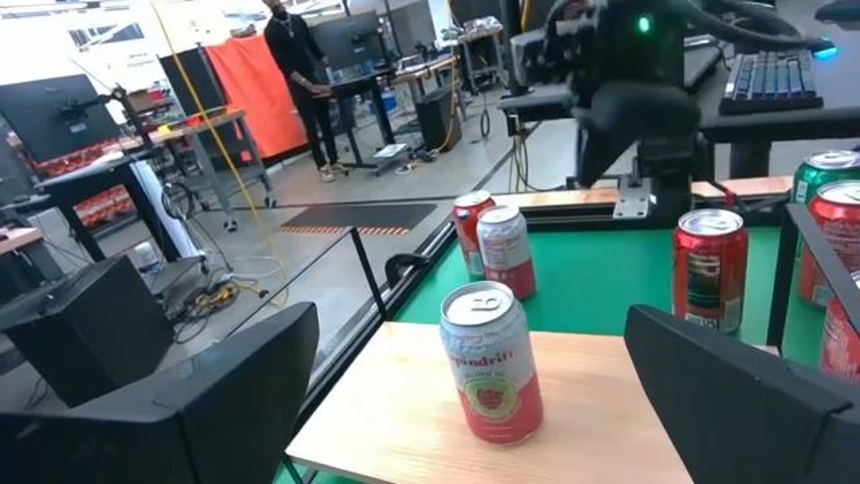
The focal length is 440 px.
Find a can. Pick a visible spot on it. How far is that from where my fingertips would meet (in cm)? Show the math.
Where the fingertips would meet: pixel (474, 322), depth ≈ 11.0 cm
Can: pixel (491, 363), depth ≈ 31.4 cm
Ahead = object depth - fingertip depth = 31.4 - 11.0 = 20.4 cm
Right of the fingertips ≈ 3.1 cm
Down from the fingertips ≈ 6.6 cm
Total distance = √(ahead² + right² + down²) = √(20.4² + 3.1² + 6.6²) = 21.7 cm
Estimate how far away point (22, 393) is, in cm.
234.8
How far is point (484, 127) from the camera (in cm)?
493.6
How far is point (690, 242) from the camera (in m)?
0.421
